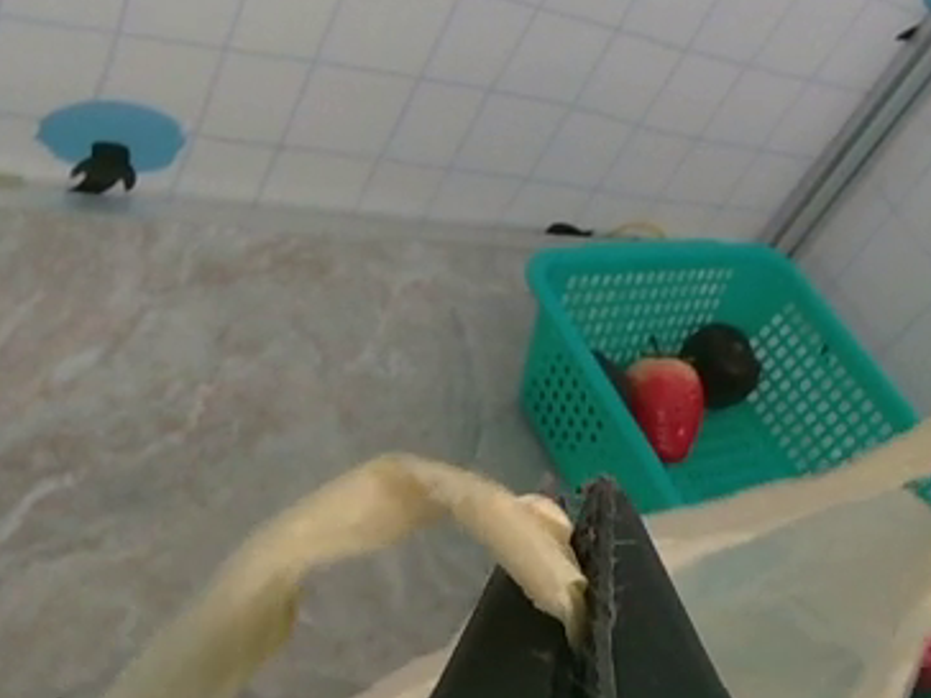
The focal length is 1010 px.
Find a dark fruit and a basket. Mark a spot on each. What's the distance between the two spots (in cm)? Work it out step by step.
Dark fruit: at (722, 356), depth: about 74.1 cm
Basket: at (824, 402), depth: about 74.6 cm
Difference across the image: about 8.5 cm
Depth difference = 74.6 - 74.1 = 0.5 cm
Distance = sqrt(difference across the image^2 + depth difference^2) = sqrt(8.5^2 + 0.5^2) = 8.5 cm
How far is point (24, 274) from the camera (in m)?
0.58
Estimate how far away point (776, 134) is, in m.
0.93
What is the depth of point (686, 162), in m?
0.90
